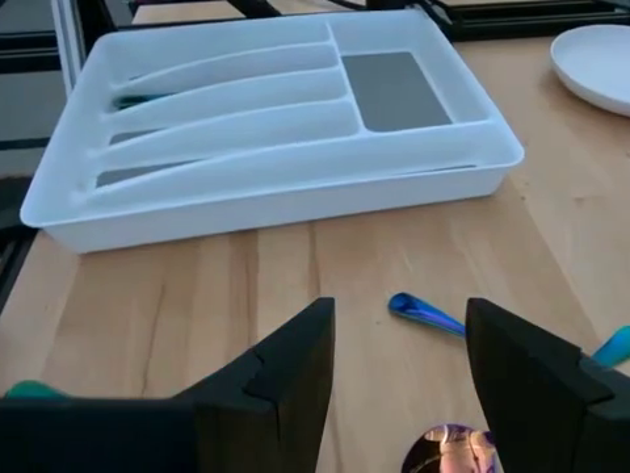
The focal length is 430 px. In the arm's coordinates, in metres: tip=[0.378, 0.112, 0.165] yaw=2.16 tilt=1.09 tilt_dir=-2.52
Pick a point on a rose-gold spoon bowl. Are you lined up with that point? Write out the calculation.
Rose-gold spoon bowl: at (456, 451)
Where the gripper would land if lowered vertically: below the picture
Gap right in the picture ~ 0.030 m
Gap up in the picture ~ 0.007 m
Picture right, in the arm's axes = (cos(yaw), sin(yaw)) = (cos(2.16), sin(2.16)) = (-0.556, 0.831)
Picture up, in the arm's axes = (-sin(yaw), cos(yaw)) = (-0.831, -0.556)
Move = gap right * picture right + gap up * picture up = 0.030 * (-0.556, 0.831) + 0.007 * (-0.831, -0.556) = (-0.022, 0.021) m
Target = tip + move = (0.378, 0.112) + (-0.022, 0.021) = (0.356, 0.133) m
Distance to move = sqrt((-0.022)**2 + 0.021**2) = 0.030 m
Lined up (within 0.02 m)? 0.030 >= 0.02, so no
